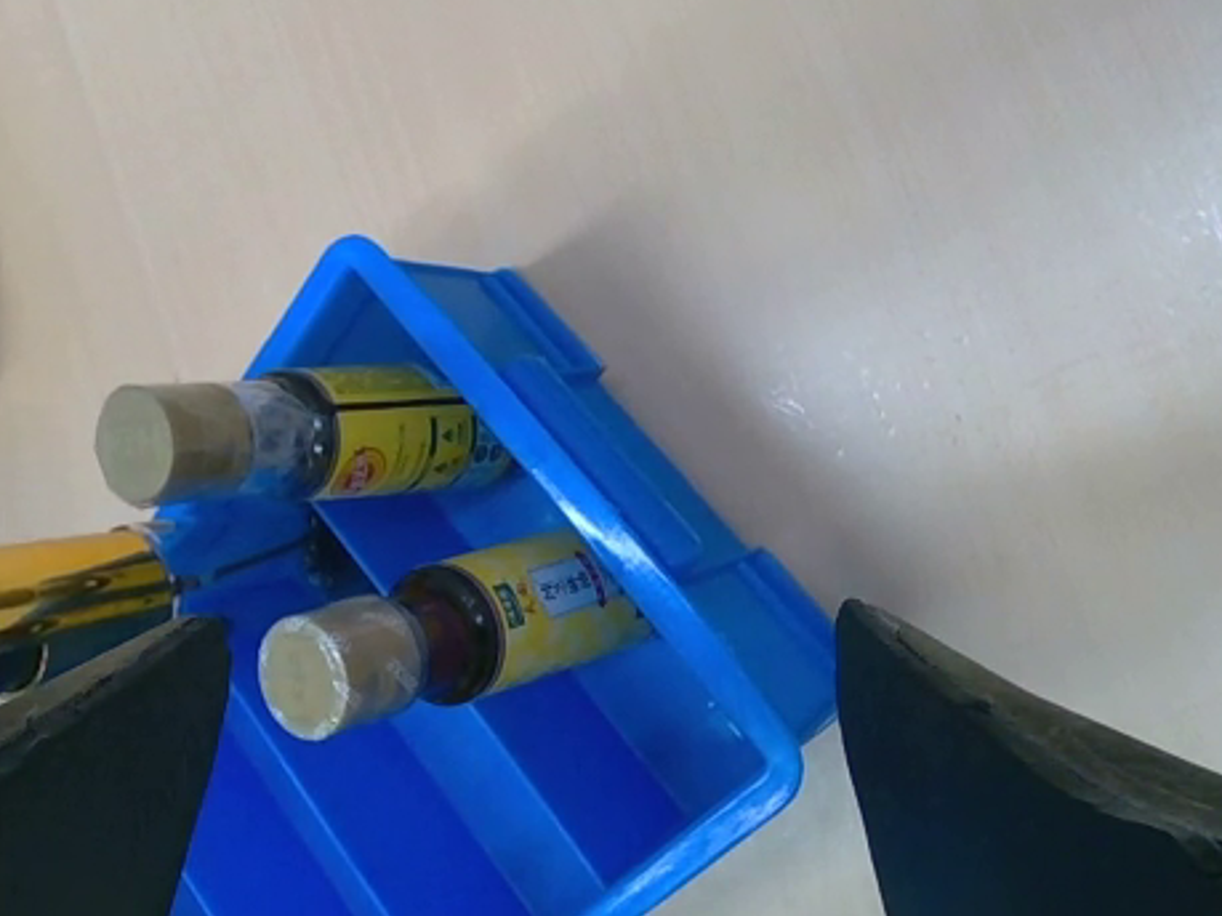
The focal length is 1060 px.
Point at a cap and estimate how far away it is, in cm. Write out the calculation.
Pixel: (342, 664)
Edge pixels: (264, 691), (420, 639)
Size in pixels = √((420 − 264)² + (691 − 639)²) = 164 px
Real size ≈ 3.6 cm
Depth = focal length × real size ÷ size in pixels = 1060 × 3.6 ÷ 164 = 23.3 cm
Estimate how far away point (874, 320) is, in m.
0.309
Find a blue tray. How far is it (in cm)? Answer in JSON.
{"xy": [395, 877], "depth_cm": 36.8}
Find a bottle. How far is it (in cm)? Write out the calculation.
Pixel: (472, 624)
Edge pixels: (425, 569), (468, 698)
Size in pixels = √((468 − 425)² + (698 − 569)²) = 136 px
Real size ≈ 3.4 cm
Depth = focal length × real size ÷ size in pixels = 1060 × 3.4 ÷ 136 = 26.5 cm
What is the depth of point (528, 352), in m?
0.321
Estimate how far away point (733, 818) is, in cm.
25.6
